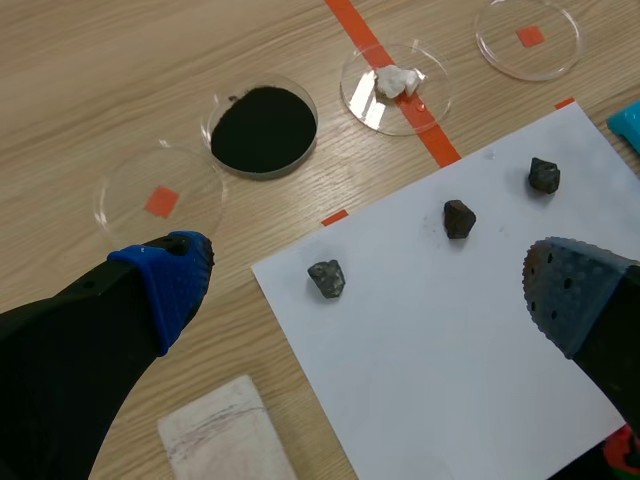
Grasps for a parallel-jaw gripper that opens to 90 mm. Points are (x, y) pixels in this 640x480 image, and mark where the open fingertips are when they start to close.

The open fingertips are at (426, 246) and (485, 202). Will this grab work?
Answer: Yes

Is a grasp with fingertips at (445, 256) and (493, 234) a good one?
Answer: No

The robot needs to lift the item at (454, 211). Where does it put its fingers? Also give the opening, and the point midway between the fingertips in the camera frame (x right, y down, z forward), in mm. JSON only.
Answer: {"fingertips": [[431, 232], [478, 210]], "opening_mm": 40, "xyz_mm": [95, -19, 283]}

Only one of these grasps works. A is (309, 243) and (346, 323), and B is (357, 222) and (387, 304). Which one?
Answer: A

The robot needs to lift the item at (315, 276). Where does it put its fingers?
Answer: [[290, 276], [359, 288]]

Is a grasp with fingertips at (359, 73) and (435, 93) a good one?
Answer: Yes

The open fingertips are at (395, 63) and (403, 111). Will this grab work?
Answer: Yes

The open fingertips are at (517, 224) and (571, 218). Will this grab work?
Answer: No

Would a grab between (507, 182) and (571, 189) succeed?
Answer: Yes

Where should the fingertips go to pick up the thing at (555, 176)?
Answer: [[512, 177], [565, 180]]

